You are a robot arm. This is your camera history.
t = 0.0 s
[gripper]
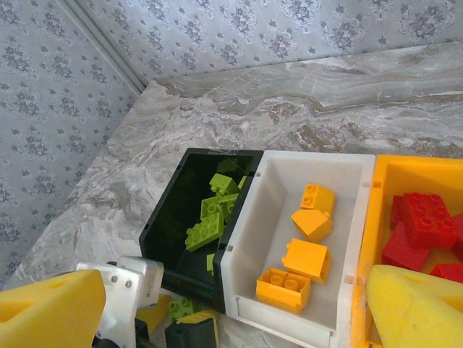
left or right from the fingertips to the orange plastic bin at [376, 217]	right
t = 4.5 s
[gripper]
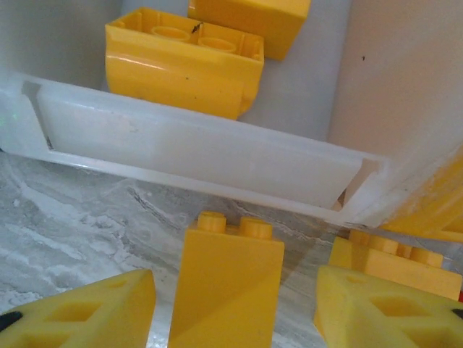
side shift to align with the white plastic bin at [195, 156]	12 mm left
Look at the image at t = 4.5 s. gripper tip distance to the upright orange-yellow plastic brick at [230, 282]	6 mm
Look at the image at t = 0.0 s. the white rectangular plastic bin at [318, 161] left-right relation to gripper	right
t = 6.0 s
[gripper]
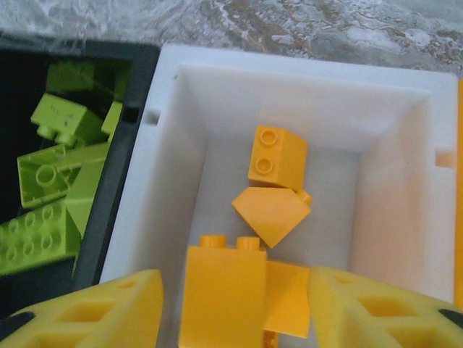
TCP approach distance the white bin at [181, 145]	59 mm
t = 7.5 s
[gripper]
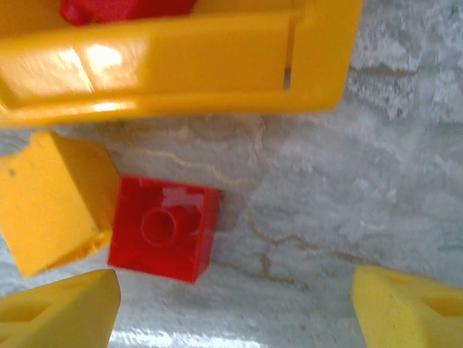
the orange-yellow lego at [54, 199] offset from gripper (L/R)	59 mm left
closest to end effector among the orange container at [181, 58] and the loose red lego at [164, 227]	the loose red lego
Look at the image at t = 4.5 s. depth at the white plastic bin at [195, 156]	82 mm
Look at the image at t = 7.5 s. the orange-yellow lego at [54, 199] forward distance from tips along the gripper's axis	10 mm
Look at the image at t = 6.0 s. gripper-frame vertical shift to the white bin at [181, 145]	27 mm up
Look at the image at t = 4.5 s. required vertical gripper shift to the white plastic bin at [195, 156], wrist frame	42 mm up
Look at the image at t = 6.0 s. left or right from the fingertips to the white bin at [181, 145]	left
